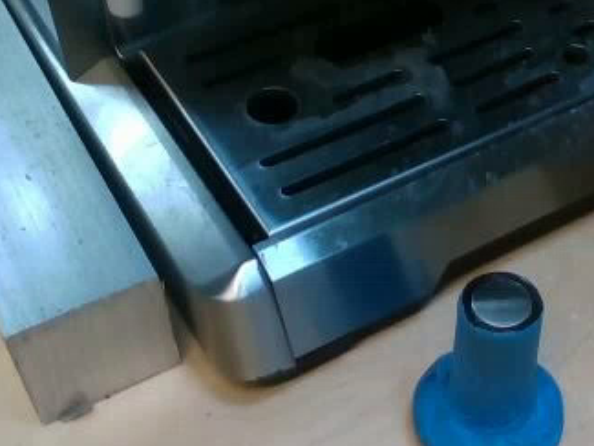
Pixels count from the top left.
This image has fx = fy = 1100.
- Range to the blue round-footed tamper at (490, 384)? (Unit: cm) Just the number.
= 33.6
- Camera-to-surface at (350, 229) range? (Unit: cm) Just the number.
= 36.8
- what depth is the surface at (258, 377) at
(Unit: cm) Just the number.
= 37.6
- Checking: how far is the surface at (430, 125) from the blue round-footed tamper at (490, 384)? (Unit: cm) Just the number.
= 10.3
